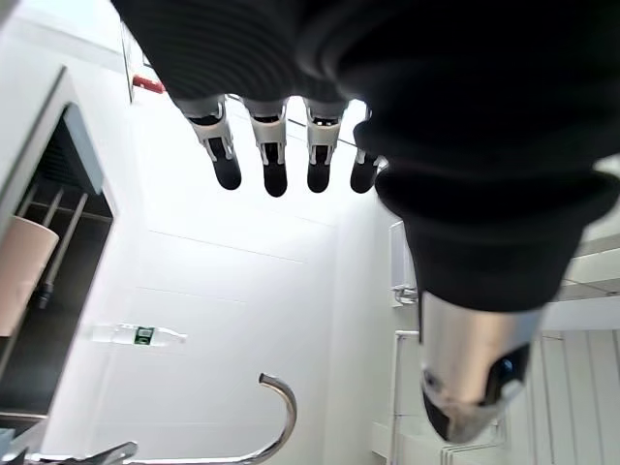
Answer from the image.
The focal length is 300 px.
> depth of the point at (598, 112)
About 1.7 inches from the camera.
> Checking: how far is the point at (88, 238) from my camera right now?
Maybe 22.1 inches.
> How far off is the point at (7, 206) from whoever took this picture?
Approximately 10.2 inches.
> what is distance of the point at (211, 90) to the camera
Maybe 3.5 inches.
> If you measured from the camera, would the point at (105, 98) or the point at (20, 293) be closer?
The point at (20, 293).
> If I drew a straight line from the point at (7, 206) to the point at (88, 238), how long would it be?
Close to 13.3 inches.
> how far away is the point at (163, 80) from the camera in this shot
Roughly 3.5 inches.
